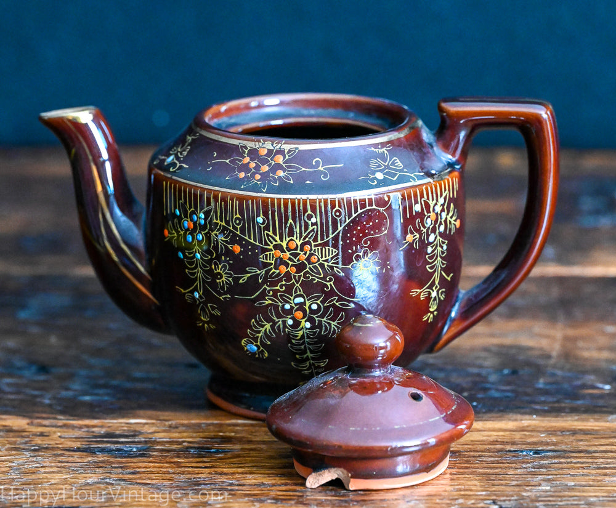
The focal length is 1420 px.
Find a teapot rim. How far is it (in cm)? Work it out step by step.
Location: (305, 114)
Opposite edges: (194, 118), (416, 118)
Apparent size = 416 − 194 = 222 px
Real size ≈ 8.0 cm
Distance = focal length × real size / apparent size = 1420 × 8.0 / 222 = 51.2 cm
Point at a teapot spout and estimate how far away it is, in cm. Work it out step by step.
Location: (108, 212)
Opposite edges: (72, 108), (148, 326)
Apparent size = √((148 − 72)² + (326 − 108)²) = 231 px
Real size ≈ 8.1 cm
Distance = focal length × real size / apparent size = 1420 × 8.1 / 231 = 49.8 cm
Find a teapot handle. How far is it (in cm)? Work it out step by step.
Location: (536, 196)
Opposite edges: (494, 308), (512, 100)
Apparent size = √((512 − 494)² + (308 − 100)²) = 209 px
Real size ≈ 7.2 cm
Distance = focal length × real size / apparent size = 1420 × 7.2 / 209 = 48.9 cm
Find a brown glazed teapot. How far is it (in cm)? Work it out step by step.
Location: (299, 230)
Opposite edges: (89, 249), (554, 201)
Apparent size = √((554 − 89)² + (249 − 201)²) = 467 px
Real size ≈ 15.5 cm
Distance = focal length × real size / apparent size = 1420 × 15.5 / 467 = 47.1 cm
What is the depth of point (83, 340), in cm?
56.5
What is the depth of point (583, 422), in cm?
48.8
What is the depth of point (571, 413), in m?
0.495
